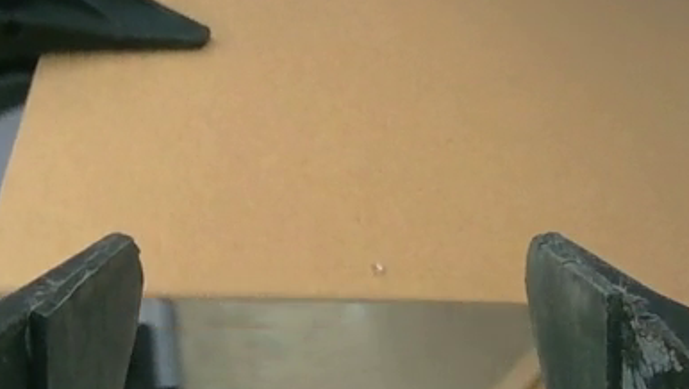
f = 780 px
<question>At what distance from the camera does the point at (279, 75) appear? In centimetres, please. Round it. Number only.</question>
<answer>33</answer>
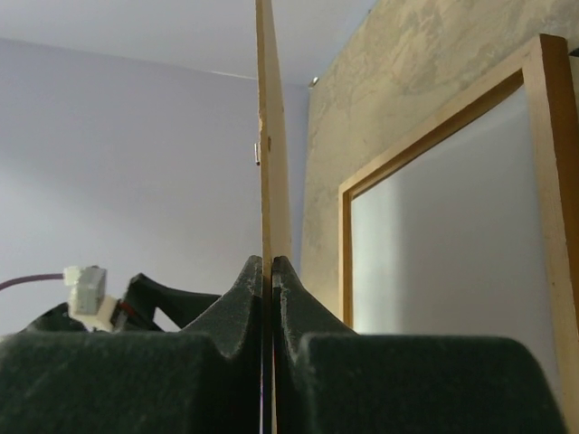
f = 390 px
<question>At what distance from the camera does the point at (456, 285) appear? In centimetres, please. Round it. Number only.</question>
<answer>33</answer>
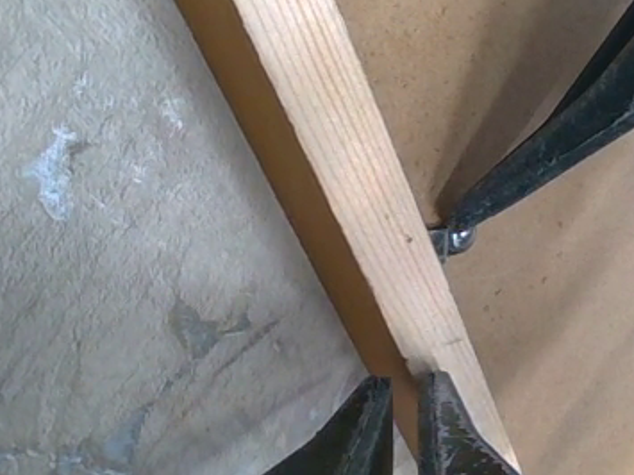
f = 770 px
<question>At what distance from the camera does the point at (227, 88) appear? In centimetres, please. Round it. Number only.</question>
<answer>13</answer>
